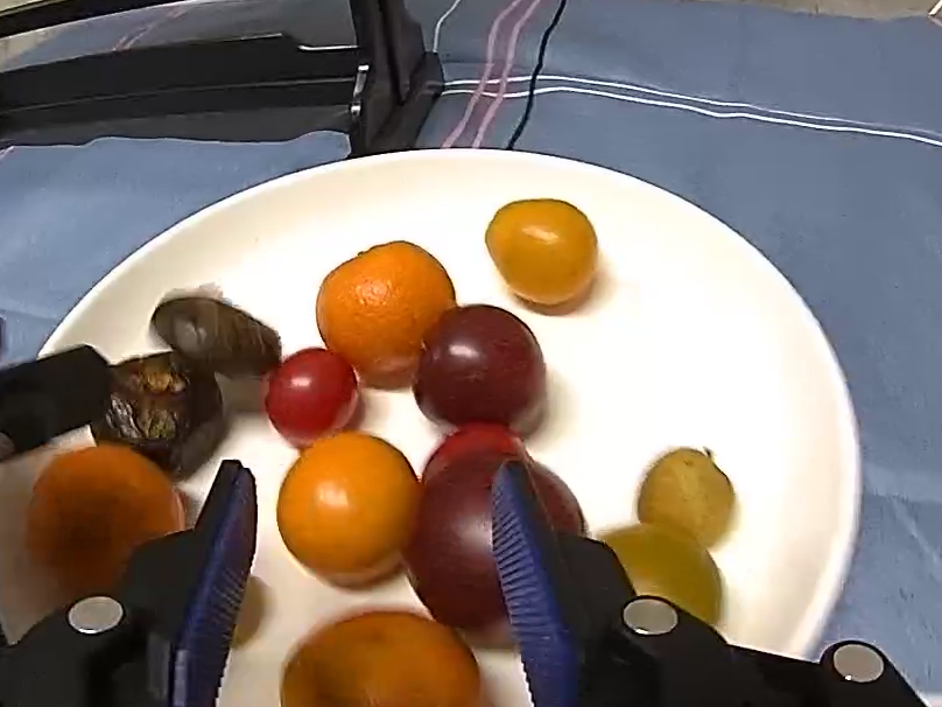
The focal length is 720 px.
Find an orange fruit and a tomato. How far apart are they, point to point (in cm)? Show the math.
Orange fruit: pixel (381, 301), depth: about 21.9 cm
Tomato: pixel (310, 397), depth: about 21.1 cm
Offset in the image plane: about 3.5 cm
Depth offset = 21.9 - 21.1 = 0.8 cm
Distance = sqrt(offset in the image plane^2 + depth offset^2) = sqrt(3.5^2 + 0.8^2) = 3.6 cm
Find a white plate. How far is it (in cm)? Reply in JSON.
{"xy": [693, 343], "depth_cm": 22.2}
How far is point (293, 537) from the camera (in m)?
0.173
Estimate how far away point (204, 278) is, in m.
0.279
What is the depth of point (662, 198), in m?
0.247
